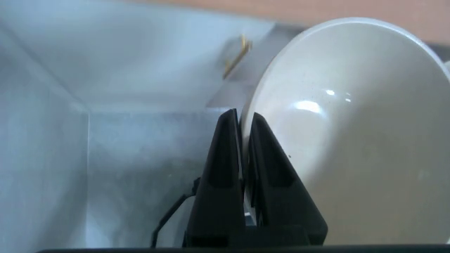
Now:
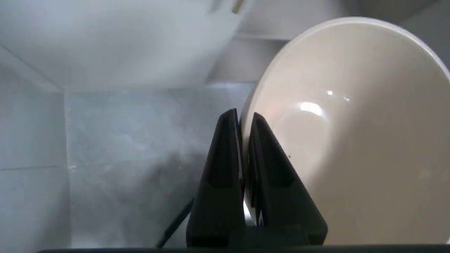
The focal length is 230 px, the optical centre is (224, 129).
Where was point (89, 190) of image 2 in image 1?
[102, 193]
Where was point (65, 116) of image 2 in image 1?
[87, 130]
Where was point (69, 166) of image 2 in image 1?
[88, 172]
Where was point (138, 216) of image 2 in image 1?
[141, 217]
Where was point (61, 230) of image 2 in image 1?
[79, 224]
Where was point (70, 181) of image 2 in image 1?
[88, 184]
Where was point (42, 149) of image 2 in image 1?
[71, 158]
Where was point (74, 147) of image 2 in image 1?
[92, 156]
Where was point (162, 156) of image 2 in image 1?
[164, 167]
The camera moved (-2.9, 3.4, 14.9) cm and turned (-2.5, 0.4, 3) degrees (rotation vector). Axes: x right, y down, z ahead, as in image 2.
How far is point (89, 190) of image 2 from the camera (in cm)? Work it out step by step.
Match in image 1: (102, 193)
Lens distortion: small
Without the rotation = (102, 193) rotated by (2.5, -0.4, -3) degrees = (105, 189)
Shift in x = 105 - 89 = 16 px
Pixels from centre = 105 - 224 = -119 px
Depth = (focal length * move right - pixels from centre * move ahead) / shift = (230 * (-2.9) - (-119) * 14.9) / 16 = (-667 - (-1773.1)) / 16 = 1106.1 / 16 = 69.1 cm
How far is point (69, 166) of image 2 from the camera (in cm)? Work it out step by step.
Match in image 1: (88, 172)
Lens distortion: small
Without the rotation = (88, 172) rotated by (2.5, -0.4, -3) degrees = (89, 169)
Shift in x = 89 - 69 = 20 px
Pixels from centre = 89 - 224 = -135 px
Depth = (focal length * move right - pixels from centre * move ahead) / shift = (230 * (-2.9) - (-135) * 14.9) / 20 = (-667 - (-2011.5)) / 20 = 1344.5 / 20 = 67.2 cm
